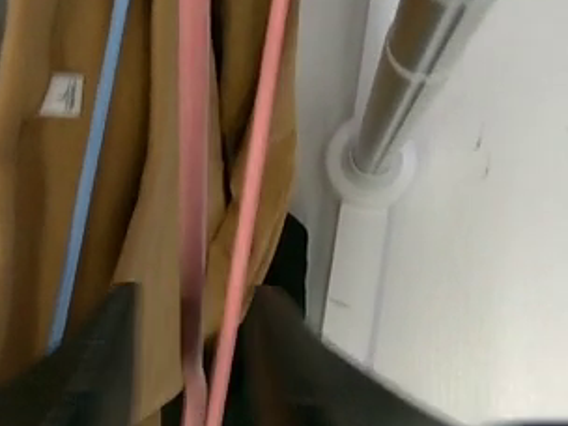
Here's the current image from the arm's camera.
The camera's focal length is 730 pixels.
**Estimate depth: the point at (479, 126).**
48.2 centimetres

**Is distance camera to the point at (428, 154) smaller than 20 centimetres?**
Nope

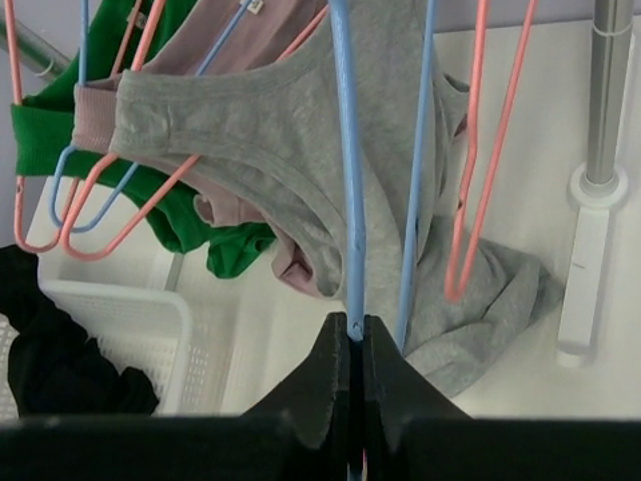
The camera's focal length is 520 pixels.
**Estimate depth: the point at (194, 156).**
32.6 centimetres

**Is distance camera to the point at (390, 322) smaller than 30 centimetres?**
Nope

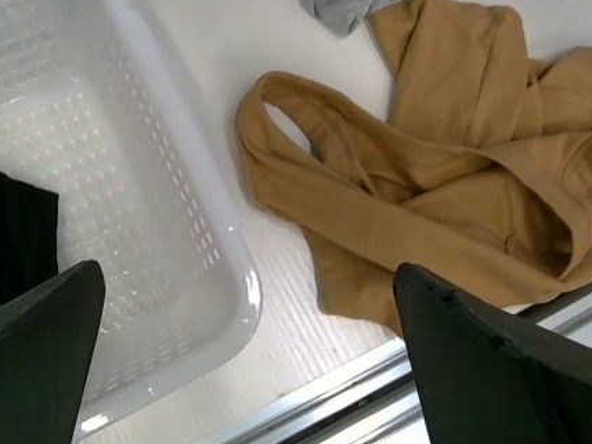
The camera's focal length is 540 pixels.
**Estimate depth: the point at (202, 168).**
29.4 centimetres

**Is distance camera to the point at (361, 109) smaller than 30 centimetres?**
Nope

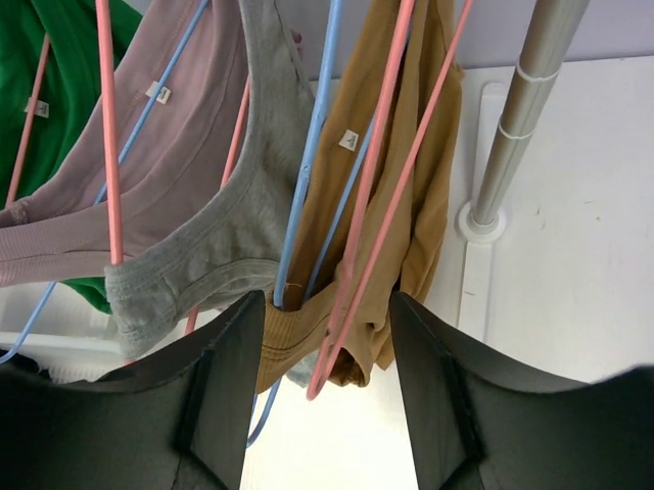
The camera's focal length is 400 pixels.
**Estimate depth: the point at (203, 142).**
31.3 centimetres

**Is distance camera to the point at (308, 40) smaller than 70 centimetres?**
Yep

